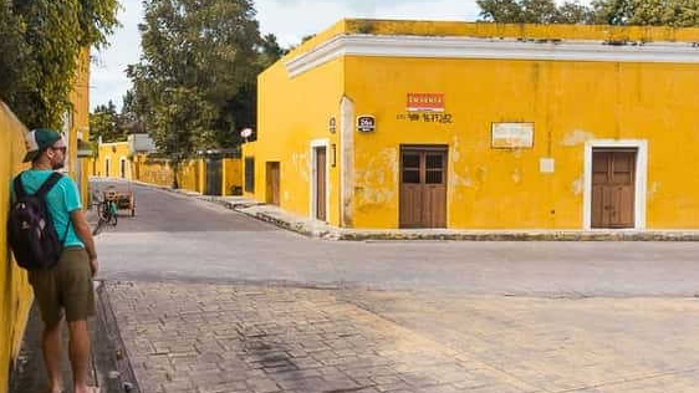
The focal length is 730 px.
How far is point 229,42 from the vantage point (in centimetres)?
4146

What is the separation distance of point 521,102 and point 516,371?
13.0 meters

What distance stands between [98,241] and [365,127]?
6.61 m

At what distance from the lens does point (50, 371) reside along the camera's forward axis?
462cm

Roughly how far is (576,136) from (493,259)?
6.38 meters

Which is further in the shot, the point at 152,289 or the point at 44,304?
the point at 152,289

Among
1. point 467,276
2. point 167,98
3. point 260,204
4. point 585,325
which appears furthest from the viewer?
point 167,98

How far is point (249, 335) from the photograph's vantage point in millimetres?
6644

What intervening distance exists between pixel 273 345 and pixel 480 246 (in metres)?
9.36

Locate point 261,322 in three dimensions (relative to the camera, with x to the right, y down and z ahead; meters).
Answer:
(-0.87, 1.25, 7.18)

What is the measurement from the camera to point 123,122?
243 ft

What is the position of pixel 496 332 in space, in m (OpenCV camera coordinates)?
(1.39, 1.29, 6.93)

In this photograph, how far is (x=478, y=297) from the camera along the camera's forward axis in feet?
29.1

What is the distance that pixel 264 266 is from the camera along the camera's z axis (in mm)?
11276

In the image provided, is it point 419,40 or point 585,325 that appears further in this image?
point 419,40

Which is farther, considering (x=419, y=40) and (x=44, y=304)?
(x=419, y=40)

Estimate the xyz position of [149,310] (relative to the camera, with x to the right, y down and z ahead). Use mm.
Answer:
(-2112, 1203, 7655)

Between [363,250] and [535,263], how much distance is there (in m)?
3.25

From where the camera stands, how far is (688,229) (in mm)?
18125

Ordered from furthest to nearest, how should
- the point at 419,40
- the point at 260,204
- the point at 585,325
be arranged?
the point at 260,204, the point at 419,40, the point at 585,325

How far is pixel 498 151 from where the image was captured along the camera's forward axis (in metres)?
17.7

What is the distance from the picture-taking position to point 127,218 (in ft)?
69.9

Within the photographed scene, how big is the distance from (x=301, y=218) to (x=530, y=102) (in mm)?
6956
